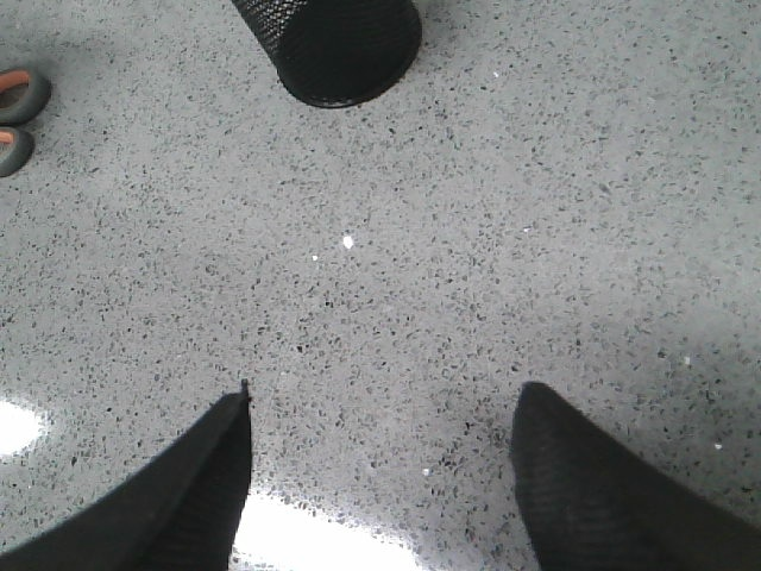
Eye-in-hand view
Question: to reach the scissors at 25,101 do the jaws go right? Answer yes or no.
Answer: No

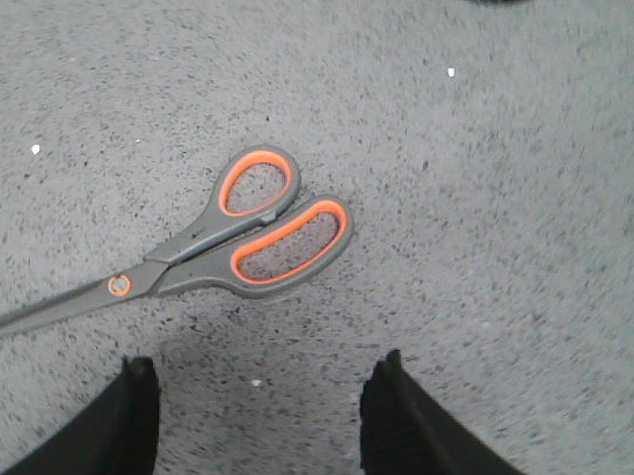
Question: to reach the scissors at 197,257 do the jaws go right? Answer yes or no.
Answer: No

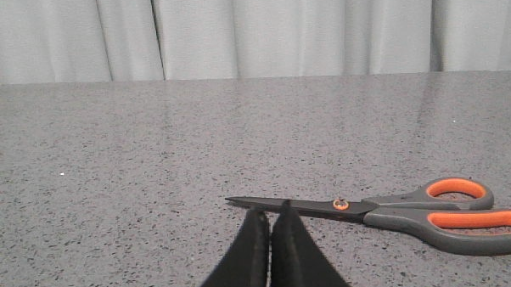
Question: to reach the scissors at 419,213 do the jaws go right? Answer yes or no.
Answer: Yes

